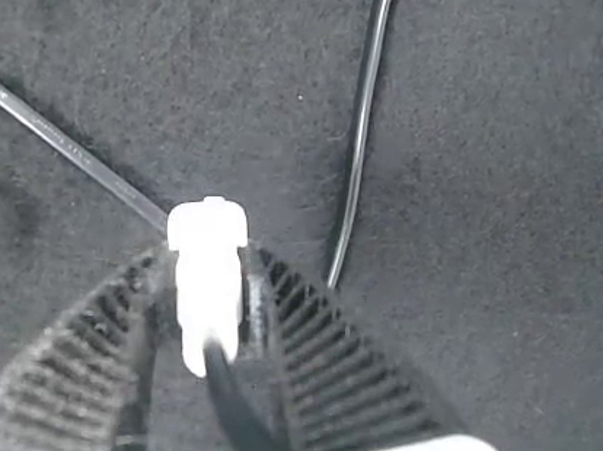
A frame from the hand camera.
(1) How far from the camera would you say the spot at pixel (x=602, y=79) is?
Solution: ~17.8 cm.
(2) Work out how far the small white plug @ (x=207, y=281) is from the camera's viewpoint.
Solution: ~11.7 cm.
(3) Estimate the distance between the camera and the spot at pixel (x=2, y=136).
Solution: ~16.1 cm.
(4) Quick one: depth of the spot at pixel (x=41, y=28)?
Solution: ~15.7 cm.
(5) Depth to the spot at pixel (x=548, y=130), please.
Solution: ~17.9 cm.
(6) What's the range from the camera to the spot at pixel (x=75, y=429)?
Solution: ~8.4 cm.
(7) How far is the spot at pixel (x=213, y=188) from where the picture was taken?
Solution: ~17.1 cm.
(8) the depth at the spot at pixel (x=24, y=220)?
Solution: ~16.6 cm.
